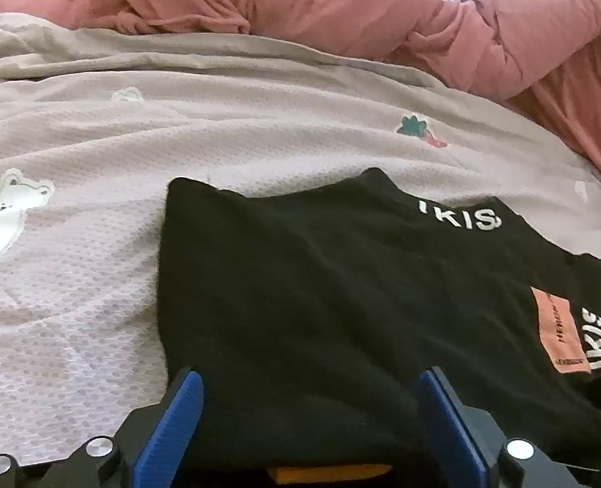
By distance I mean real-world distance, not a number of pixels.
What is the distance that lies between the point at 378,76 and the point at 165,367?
1.422ft

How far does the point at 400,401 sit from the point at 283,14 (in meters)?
0.446

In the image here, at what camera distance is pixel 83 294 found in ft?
0.529

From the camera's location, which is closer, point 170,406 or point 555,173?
point 170,406

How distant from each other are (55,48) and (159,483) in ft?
1.639

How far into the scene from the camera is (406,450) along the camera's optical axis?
4.47 inches

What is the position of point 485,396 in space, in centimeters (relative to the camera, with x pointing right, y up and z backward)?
(8.4, -6.7, -14.3)

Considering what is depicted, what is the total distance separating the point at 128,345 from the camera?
0.493 ft

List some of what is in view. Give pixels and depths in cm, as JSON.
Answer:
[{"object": "black cloth", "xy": [309, 320], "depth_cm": 15.9}, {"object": "bedspread", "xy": [25, 332], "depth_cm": 13.6}, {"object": "rumpled pink duvet", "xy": [369, 18], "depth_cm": 41.7}]

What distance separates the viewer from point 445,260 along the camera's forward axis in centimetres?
23.3

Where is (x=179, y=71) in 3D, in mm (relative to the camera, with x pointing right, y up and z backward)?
(-142, 206, -391)

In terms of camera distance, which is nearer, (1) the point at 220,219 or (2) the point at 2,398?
(2) the point at 2,398

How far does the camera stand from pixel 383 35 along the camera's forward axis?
43.9 centimetres

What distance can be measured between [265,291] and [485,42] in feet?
1.588

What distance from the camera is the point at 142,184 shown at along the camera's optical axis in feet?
0.761

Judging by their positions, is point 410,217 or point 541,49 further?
point 541,49

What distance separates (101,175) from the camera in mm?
230

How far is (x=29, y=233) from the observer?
18.1 centimetres
